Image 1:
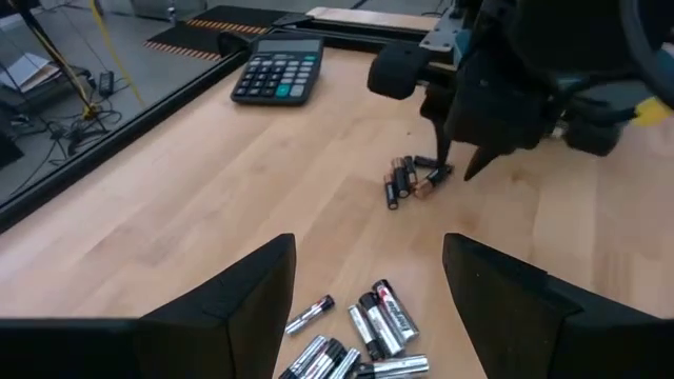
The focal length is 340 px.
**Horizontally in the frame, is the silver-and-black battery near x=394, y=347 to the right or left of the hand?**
right

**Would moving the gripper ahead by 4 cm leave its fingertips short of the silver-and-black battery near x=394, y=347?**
Yes

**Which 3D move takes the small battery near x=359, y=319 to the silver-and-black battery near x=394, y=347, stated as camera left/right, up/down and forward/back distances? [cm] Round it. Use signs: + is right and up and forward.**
(2, -1, -2)

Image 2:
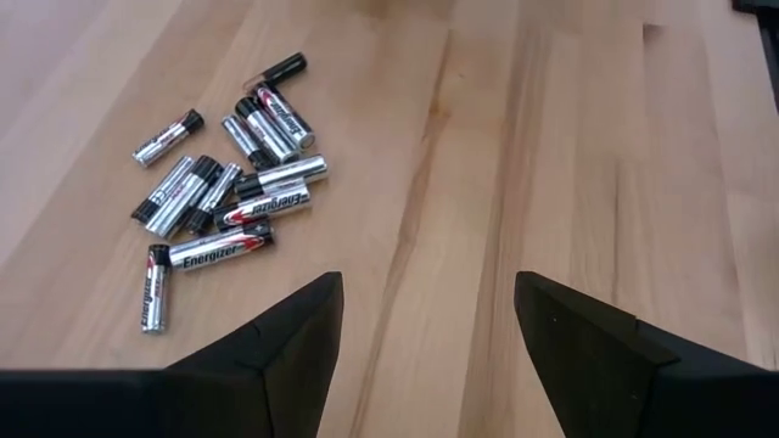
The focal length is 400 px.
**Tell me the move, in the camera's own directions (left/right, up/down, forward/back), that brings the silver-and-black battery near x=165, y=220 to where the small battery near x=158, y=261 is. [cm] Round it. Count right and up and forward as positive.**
(0, -2, -1)

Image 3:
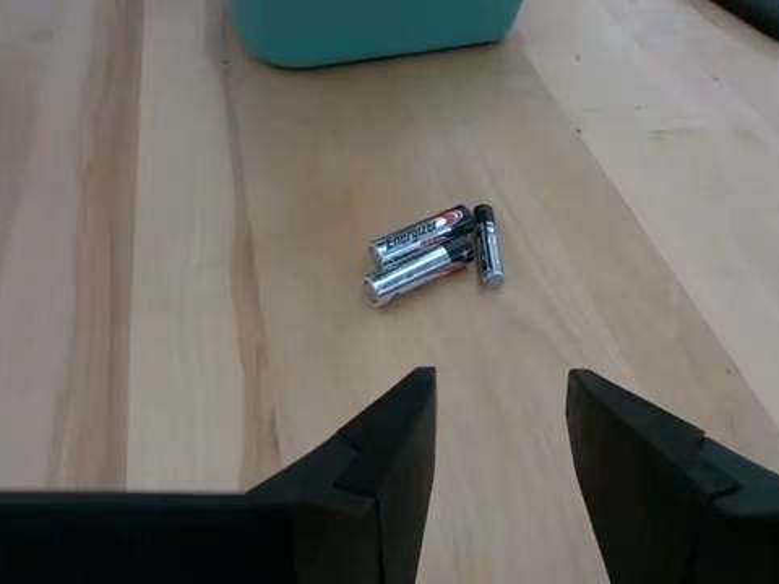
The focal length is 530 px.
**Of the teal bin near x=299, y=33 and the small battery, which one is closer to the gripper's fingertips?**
small battery

